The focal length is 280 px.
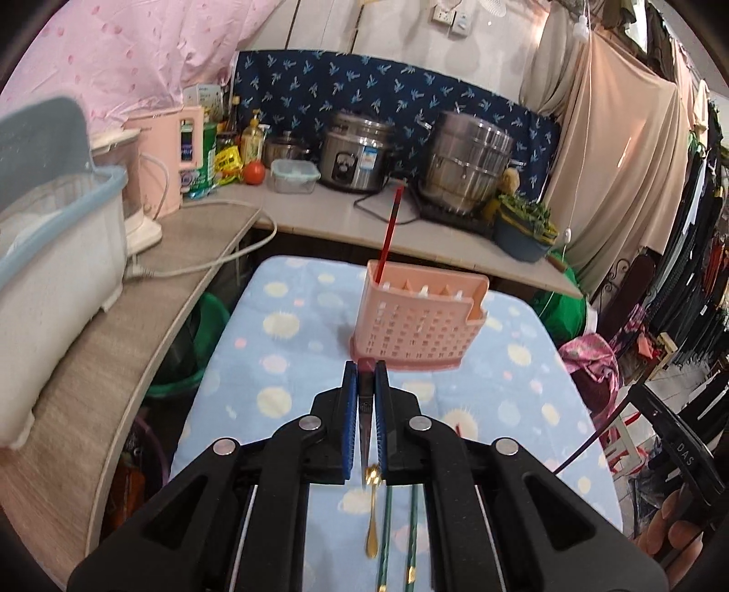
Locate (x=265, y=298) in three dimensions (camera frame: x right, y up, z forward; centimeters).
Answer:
(-18.0, -0.5, 48.3)

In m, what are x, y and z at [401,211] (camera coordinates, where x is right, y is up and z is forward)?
(0.116, 0.270, 0.870)

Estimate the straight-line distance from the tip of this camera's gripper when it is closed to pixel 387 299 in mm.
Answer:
213

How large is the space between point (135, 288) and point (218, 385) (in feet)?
0.67

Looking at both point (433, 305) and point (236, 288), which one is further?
point (236, 288)

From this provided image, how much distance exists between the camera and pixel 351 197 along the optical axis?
0.87 meters

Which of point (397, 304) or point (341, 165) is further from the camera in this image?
point (341, 165)

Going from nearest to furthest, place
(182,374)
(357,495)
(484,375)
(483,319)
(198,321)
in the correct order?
(357,495) → (483,319) → (484,375) → (182,374) → (198,321)

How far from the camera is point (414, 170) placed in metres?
1.15

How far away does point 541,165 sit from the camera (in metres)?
0.96

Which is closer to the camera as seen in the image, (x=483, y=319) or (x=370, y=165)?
(x=483, y=319)

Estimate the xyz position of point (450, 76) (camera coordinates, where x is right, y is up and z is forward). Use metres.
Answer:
(0.341, 0.882, 0.833)

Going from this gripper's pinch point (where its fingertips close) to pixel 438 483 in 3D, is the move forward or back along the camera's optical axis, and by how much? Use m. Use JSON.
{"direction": "back", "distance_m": 0.076}

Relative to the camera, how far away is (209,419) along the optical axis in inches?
11.22

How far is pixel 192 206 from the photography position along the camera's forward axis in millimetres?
557

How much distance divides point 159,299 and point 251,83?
41.22 inches

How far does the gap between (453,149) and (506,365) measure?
2.081ft

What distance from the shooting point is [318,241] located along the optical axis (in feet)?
2.23

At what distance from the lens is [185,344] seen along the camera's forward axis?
0.55 metres

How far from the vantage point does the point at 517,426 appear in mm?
360

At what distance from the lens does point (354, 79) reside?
0.86m

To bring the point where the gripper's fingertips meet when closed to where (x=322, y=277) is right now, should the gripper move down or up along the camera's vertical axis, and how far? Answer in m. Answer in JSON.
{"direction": "up", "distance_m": 0.072}

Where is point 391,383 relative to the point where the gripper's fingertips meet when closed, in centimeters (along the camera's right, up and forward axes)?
(3.7, -9.3, 26.3)

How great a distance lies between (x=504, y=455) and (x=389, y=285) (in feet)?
1.11

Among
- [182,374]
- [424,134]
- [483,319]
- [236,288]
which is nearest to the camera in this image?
[483,319]

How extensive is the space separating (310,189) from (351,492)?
791mm

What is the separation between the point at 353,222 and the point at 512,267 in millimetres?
490
